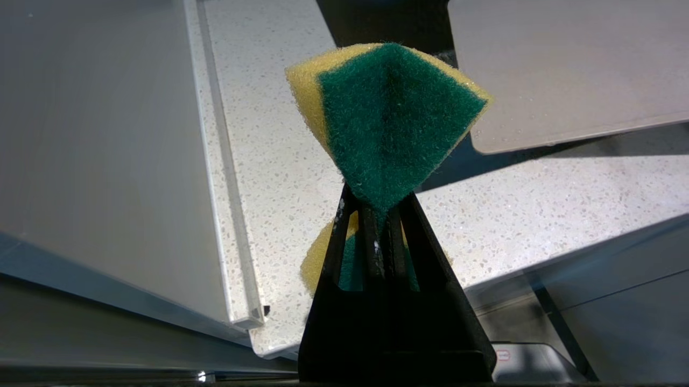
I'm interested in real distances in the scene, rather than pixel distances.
As the crow flies, the spot at (218, 177) to the spot at (489, 117) is 26.6cm.
Checking the spot at (278, 24) against the spot at (604, 199), the farther from the camera turns out to be the spot at (278, 24).
The z-distance from the camera to the spot at (500, 151) is 33.9cm.
